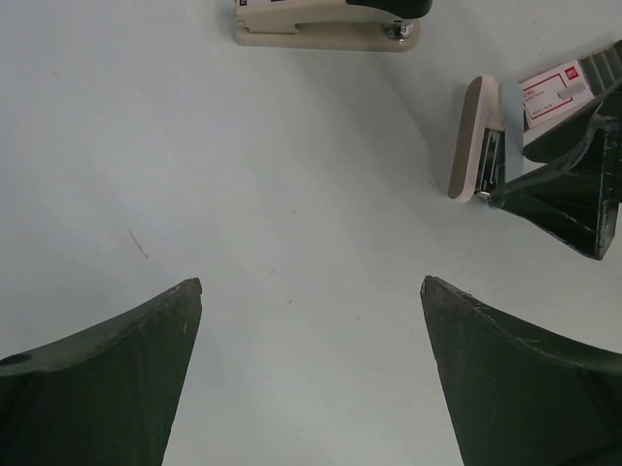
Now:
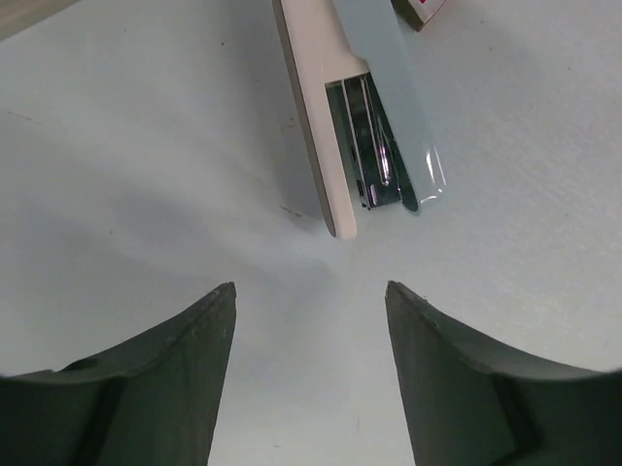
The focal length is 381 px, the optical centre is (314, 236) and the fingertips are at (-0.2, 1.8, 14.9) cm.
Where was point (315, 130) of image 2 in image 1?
[473, 139]
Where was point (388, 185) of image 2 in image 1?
[492, 184]
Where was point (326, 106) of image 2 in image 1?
[482, 135]
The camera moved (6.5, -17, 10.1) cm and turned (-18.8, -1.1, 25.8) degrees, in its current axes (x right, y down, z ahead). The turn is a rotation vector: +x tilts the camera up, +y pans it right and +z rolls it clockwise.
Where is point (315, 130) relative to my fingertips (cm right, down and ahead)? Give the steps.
Match in image 1: (473, 139)
Lens distortion: small
Corrected for the turn = (473, 139) rotated by (18.8, 1.1, -25.8) degrees = (411, -89)
Disparity in y = -89 - 130 = -219 px
Pixels from centre = -89 - 236 = -325 px
Depth = (focal length × move down - pixels from centre × move ahead) / disparity = (381 × (-17) - (-325) × 10.1) / (-219) = (-6477 - (-3282.5)) / (-219) = -3194.5 / (-219) = 14.6 cm
Right of the camera = (x - centre x) × depth / focal length = (315 - 314) × 14.6 / 381 = 0.0 cm
Down from the camera = (y - centre y) × depth / focal length = (130 - 236) × 14.6 / 381 = -4.1 cm
Offset = (right, down, depth) - fingertips = (0.0, -4.1, 14.6) - (-0.2, 1.8, 14.9) = (0.2, -5.9, -0.3) cm
Is that point where the fingertips would close? no
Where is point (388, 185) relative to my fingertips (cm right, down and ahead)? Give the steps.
Match in image 1: (492, 184)
Lens distortion: small
Corrected for the turn = (492, 184) rotated by (18.8, 1.1, -25.8) degrees = (450, -42)
Disparity in y = -42 - 185 = -227 px
Pixels from centre = -42 - 236 = -278 px
Depth = (focal length × move down - pixels from centre × move ahead) / disparity = (381 × (-17) - (-278) × 10.1) / (-227) = (-6477 - (-2807.8)) / (-227) = -3669.2 / (-227) = 16.2 cm
Right of the camera = (x - centre x) × depth / focal length = (388 - 314) × 16.2 / 381 = 3.1 cm
Down from the camera = (y - centre y) × depth / focal length = (185 - 236) × 16.2 / 381 = -2.2 cm
Offset = (right, down, depth) - fingertips = (3.1, -2.2, 16.2) - (-0.2, 1.8, 14.9) = (3.3, -4.0, 1.3) cm
Is that point where the fingertips would close? no
